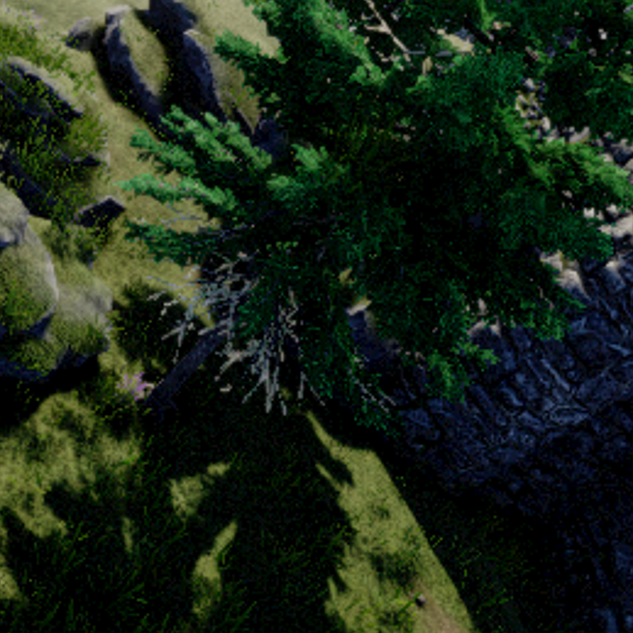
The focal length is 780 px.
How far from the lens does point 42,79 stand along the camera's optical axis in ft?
49.0

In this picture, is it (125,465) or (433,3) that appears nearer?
(433,3)

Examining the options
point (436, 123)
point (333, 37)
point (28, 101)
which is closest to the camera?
point (436, 123)

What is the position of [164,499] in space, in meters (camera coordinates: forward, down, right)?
(11.66, 2.73, -2.35)

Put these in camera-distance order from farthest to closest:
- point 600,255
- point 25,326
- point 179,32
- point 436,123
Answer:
point 179,32 > point 25,326 > point 600,255 > point 436,123

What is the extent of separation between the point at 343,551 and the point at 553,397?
530 centimetres

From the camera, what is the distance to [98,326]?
13015 mm

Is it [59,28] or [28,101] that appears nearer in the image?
[28,101]

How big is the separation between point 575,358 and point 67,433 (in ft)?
31.1

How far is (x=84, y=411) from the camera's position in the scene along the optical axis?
12.1 meters

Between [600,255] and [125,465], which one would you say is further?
[125,465]

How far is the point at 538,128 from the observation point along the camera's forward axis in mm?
20374

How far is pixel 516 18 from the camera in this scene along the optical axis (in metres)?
7.91

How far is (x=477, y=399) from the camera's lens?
1603 cm

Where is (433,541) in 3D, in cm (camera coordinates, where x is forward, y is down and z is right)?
(1509, 407, 198)

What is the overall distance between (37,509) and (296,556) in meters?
3.93

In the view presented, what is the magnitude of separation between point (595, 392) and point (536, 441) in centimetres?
151

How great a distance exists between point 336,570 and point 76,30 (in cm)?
1838

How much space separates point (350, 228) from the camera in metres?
8.07

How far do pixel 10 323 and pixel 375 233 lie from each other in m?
5.96

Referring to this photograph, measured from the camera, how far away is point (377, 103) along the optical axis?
976 centimetres

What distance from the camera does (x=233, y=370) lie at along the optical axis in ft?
50.6

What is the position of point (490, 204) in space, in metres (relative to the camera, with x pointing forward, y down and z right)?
(8.71, -1.22, 1.76)
